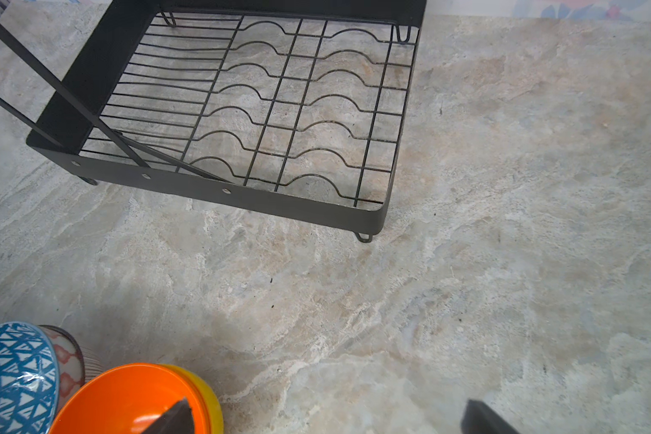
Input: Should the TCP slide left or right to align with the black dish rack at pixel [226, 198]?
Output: left
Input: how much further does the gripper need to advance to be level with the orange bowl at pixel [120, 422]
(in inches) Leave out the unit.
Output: 3.3
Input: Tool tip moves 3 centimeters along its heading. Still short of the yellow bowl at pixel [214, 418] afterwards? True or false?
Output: True
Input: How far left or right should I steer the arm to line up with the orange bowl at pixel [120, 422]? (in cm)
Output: 16.2 left
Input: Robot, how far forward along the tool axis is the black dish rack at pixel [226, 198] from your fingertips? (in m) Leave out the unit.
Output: 0.233
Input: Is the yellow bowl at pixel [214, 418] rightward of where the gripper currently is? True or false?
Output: False
